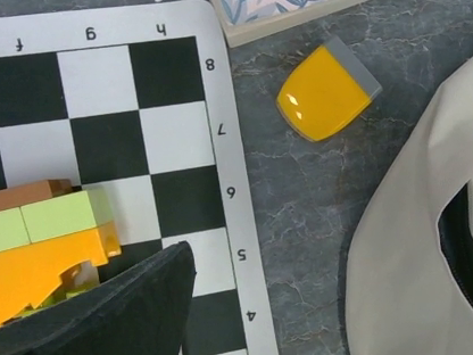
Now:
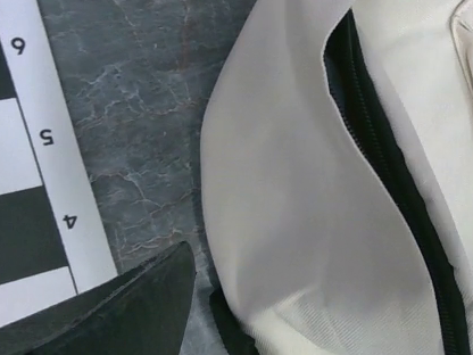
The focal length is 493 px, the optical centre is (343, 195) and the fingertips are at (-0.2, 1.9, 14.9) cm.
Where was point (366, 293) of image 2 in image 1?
out of view
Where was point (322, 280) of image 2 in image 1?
out of view
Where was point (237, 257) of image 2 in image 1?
out of view
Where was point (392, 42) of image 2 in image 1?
out of view
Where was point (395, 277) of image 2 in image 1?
out of view
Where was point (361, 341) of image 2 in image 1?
out of view
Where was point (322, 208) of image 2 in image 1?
[437, 328]
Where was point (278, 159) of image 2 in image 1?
[405, 283]
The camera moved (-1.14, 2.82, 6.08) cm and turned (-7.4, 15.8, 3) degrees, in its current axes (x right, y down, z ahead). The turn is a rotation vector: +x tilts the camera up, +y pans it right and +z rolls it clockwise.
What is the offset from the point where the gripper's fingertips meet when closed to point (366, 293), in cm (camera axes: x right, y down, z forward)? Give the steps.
Match in image 1: out of view, so can't triangulate
Estimated depth: about 18.7 cm
Right of the camera = (x - centre x) * depth / focal length = (366 - 343) * 18.7 / 493 = 0.9 cm
Down from the camera = (y - centre y) * depth / focal length = (293 - 195) * 18.7 / 493 = 3.7 cm
Offset = (right, down, depth) - fingertips = (0.9, 3.7, 18.7) - (-0.2, 1.9, 14.9) = (1.1, 1.8, 3.8) cm
Is that point where the fingertips would close? no
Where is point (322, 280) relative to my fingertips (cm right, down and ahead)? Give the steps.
Match in image 1: out of view, so can't triangulate
Estimated depth: about 20.1 cm
Right of the camera = (x - centre x) * depth / focal length = (322 - 343) * 20.1 / 493 = -0.9 cm
Down from the camera = (y - centre y) * depth / focal length = (280 - 195) * 20.1 / 493 = 3.5 cm
Offset = (right, down, depth) - fingertips = (-0.9, 3.5, 20.1) - (-0.2, 1.9, 14.9) = (-0.7, 1.6, 5.2) cm
Is that point where the fingertips would close? no
